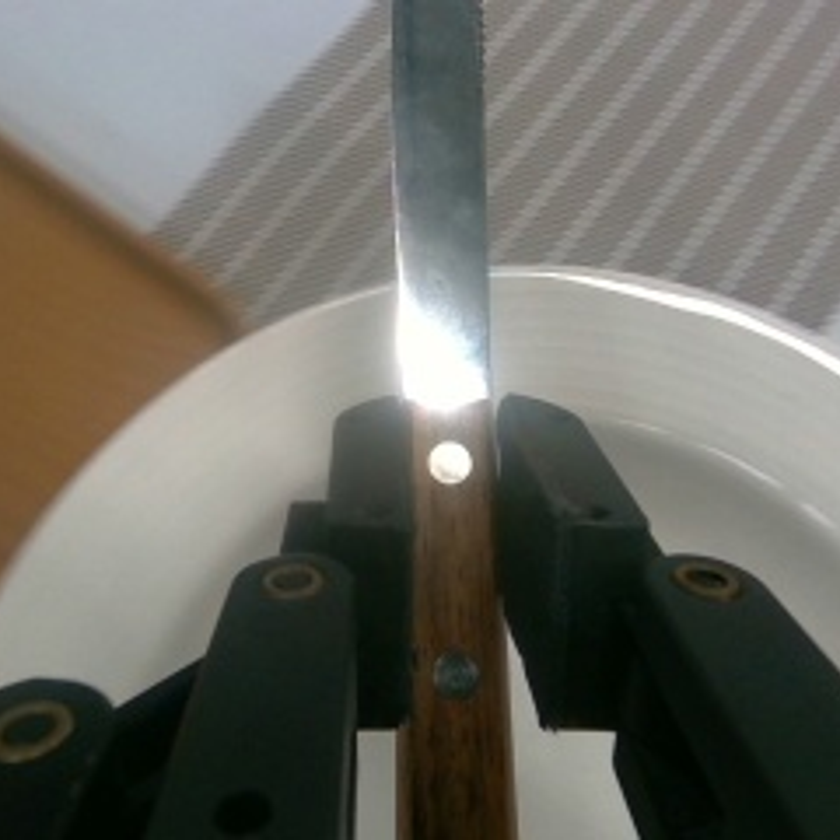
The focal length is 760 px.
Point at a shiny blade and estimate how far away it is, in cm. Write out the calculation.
Pixel: (449, 117)
Edges: (397, 205), (485, 203)
Size in the image = sqrt((485 - 397)^2 + (205 - 203)^2) = 88 px
Real size: about 1.1 cm
Depth = focal length * real size / size in the image = 760 * 1.1 / 88 = 9.5 cm
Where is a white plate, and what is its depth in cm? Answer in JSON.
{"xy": [799, 477], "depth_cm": 14.3}
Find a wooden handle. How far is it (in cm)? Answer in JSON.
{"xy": [453, 799], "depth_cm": 8.1}
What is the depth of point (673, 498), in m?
0.152
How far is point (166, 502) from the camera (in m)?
0.144
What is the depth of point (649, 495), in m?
0.154
